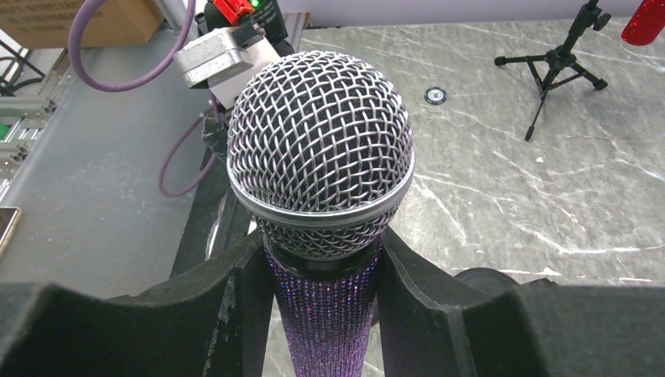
depth at the point at x=284, y=50 (mm) = 342
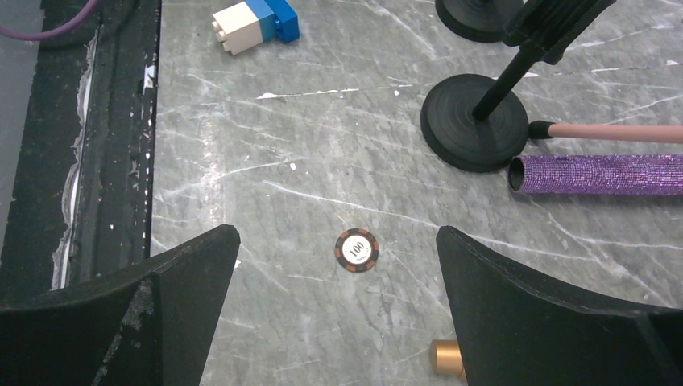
depth at the point at x=125, y=277 (mm) = 89
